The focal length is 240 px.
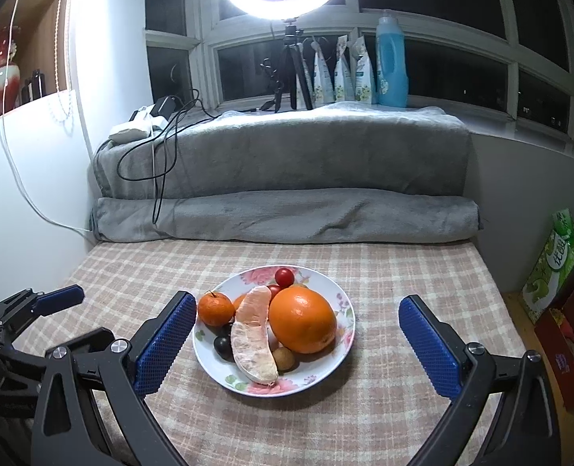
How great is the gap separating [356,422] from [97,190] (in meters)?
0.701

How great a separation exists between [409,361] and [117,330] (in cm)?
38.4

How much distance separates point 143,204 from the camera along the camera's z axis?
475 mm

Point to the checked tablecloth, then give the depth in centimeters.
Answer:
[294,431], 17.0 centimeters

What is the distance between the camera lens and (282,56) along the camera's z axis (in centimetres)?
42.1

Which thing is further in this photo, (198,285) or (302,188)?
(302,188)

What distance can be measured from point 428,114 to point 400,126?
99 mm

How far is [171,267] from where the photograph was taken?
391 millimetres

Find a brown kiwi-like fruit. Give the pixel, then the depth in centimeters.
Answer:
[285,359], 21.4 centimeters

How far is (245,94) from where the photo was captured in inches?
41.84

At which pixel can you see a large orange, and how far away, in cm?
(303, 319), 21.1 cm

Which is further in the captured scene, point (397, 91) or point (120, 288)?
point (397, 91)

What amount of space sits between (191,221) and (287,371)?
32.3 cm

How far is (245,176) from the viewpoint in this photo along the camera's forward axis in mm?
424

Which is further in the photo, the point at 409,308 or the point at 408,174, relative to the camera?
the point at 408,174

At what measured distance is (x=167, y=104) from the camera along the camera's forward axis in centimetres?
48.1

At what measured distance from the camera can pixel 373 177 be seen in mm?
383

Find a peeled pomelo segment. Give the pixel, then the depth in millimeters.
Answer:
[252, 338], 225 millimeters

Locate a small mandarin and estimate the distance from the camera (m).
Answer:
[216,309], 0.241 m

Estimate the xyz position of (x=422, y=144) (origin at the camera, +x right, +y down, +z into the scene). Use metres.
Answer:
(0.215, -0.141, 0.330)

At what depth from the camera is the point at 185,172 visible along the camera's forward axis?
43.8 cm

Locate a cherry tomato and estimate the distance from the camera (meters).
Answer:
(284, 277), 0.295 meters

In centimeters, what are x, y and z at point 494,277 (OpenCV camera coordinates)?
(52.4, 11.9, 44.8)
